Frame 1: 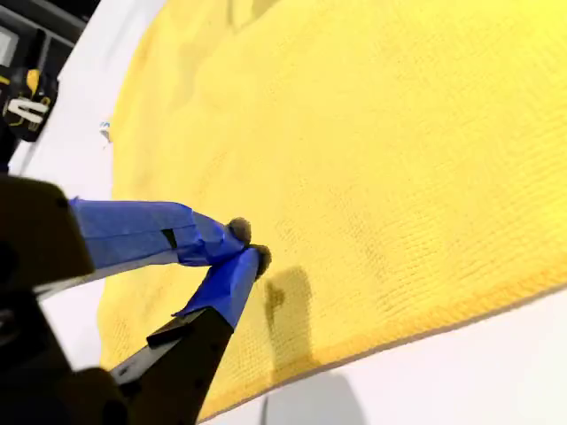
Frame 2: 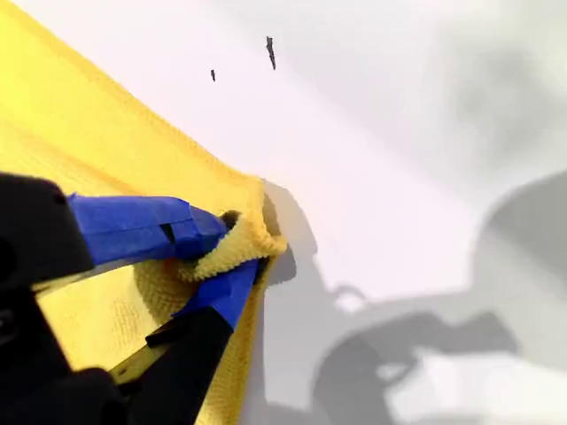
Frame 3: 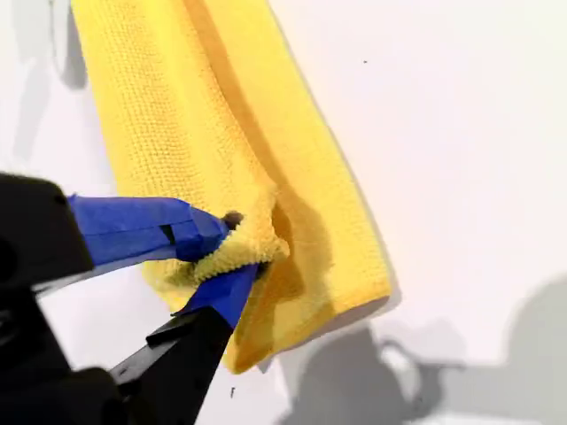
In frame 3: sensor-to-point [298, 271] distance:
5.7 in.
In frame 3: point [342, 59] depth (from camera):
6.1 in.
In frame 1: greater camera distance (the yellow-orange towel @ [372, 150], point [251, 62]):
Point [251, 62].
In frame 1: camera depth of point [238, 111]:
8.6 in.
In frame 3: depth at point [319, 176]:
5.7 in.
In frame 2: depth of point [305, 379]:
5.6 in.
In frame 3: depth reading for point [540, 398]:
4.6 in.
